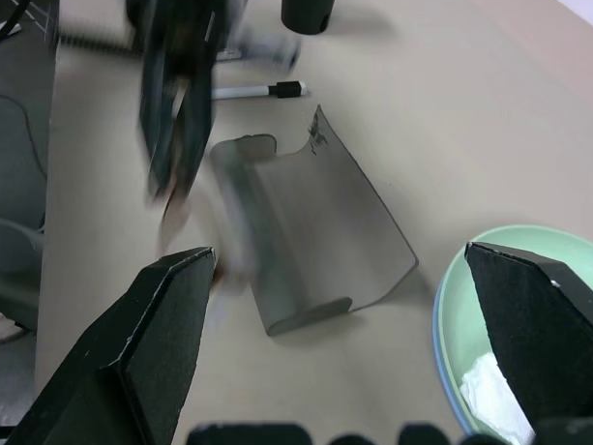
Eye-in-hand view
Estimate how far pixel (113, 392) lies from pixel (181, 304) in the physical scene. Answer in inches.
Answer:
The distance is about 0.9 in.
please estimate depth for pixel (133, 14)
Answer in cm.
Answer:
Maybe 17.4 cm.
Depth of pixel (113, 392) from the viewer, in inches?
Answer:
2.3 in, roughly.
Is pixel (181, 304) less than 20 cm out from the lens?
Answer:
yes
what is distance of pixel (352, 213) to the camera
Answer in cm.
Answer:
Somewhere near 29.8 cm.
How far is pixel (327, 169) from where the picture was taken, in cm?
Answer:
32.3 cm or so.
